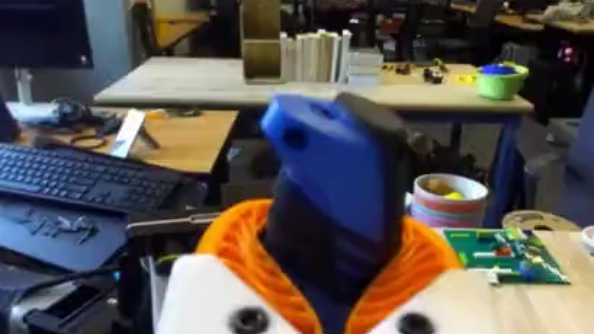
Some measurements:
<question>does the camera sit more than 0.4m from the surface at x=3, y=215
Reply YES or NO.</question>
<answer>YES</answer>
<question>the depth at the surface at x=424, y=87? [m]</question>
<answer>1.99m</answer>
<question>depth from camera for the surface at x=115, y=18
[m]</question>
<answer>2.68m</answer>
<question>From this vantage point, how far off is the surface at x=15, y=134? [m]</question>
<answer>1.37m</answer>
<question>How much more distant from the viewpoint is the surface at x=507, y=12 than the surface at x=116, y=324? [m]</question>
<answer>4.25m</answer>
